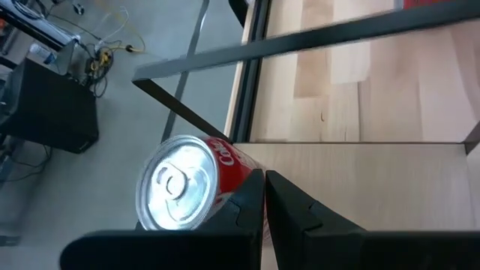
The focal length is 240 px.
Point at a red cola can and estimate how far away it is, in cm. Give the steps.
Pixel: (196, 171)
Endpoints: (142, 224), (225, 142)
Size in pixels = √((225 - 142)² + (224 - 142)²) = 117 px
Physical size ≈ 6.1 cm
Distance = focal length · physical size / size in pixels = 240 · 6.1 / 117 = 12.5 cm
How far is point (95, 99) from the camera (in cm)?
219.3
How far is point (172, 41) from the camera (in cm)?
194.9
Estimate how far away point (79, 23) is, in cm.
297.3
